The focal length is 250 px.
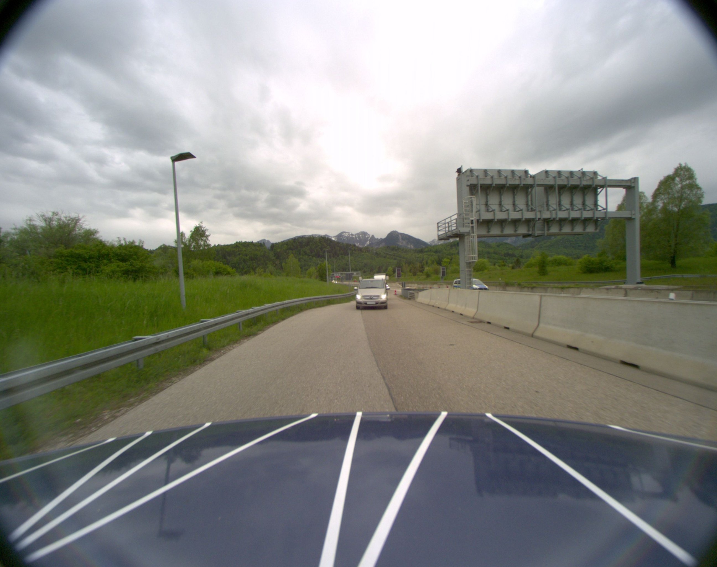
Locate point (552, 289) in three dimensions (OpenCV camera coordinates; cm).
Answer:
(2034, 36, 2656)

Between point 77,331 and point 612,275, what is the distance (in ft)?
194

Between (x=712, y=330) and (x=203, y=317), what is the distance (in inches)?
476

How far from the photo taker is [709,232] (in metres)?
34.4

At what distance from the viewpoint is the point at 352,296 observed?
2851 cm

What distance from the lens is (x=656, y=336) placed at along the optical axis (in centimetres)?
407

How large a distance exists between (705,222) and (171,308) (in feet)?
193

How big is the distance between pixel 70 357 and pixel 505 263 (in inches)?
3123

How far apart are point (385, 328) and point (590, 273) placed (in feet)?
187

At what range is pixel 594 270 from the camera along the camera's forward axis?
46.7 meters

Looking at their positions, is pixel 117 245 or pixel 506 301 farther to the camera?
pixel 117 245

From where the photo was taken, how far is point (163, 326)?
755 centimetres

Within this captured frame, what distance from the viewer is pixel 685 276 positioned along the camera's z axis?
31.4 meters

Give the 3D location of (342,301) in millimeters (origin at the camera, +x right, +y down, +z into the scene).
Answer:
(-1547, 1348, 21825)

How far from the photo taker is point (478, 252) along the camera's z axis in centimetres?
1695

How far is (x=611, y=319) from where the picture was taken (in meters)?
4.83

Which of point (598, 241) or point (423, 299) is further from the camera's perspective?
point (598, 241)

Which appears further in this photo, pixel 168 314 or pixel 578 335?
pixel 168 314

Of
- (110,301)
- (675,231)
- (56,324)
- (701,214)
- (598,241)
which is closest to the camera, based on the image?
(56,324)

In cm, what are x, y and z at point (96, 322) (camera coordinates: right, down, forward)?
(-668, 92, 640)

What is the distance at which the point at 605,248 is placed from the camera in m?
48.2

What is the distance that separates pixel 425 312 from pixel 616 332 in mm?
9206

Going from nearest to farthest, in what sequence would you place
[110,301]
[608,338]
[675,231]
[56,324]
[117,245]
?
[608,338]
[56,324]
[110,301]
[117,245]
[675,231]
